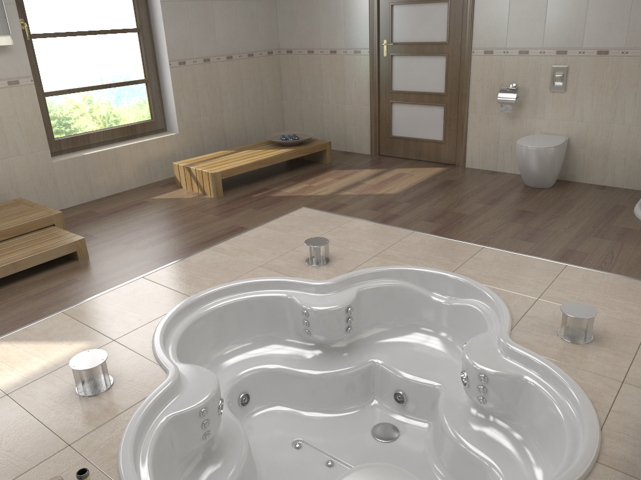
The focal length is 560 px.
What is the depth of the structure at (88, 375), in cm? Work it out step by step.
Opposite edges: (86, 350), (97, 394)
Actual size: about 18.9 cm
Apparent size = sqrt((97 - 86)^2 + (394 - 350)^2) = 45 px
Distance = focal length * actual size / apparent size = 560 * 18.9 / 45 = 235.2 cm
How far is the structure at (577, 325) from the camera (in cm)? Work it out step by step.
Opposite edges: (577, 302), (577, 343)
Actual size: about 18.8 cm
Apparent size = 343 - 302 = 41 px
Distance = focal length * actual size / apparent size = 560 * 18.8 / 41 = 256.8 cm
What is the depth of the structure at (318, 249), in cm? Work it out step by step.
Opposite edges: (317, 236), (317, 266)
Actual size: about 17.9 cm
Apparent size = 266 - 236 = 30 px
Distance = focal length * actual size / apparent size = 560 * 17.9 / 30 = 334.1 cm
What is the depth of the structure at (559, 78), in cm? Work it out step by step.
Opposite edges: (559, 65), (557, 91)
Actual size: about 21.1 cm
Apparent size = sqrt((559 - 557)^2 + (91 - 65)^2) = 26 px
Distance = focal length * actual size / apparent size = 560 * 21.1 / 26 = 454.5 cm
